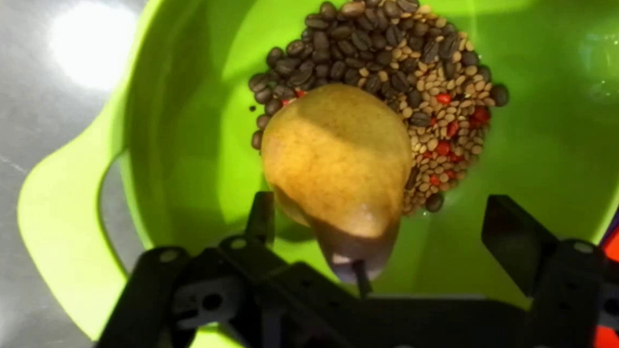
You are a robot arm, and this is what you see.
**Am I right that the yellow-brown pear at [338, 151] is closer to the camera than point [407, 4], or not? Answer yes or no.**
Yes

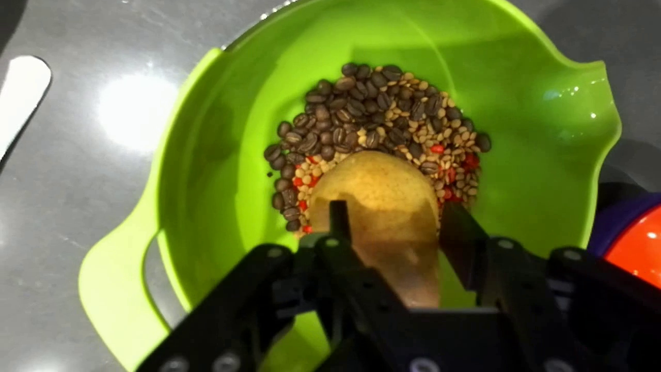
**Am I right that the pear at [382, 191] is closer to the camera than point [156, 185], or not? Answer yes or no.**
No

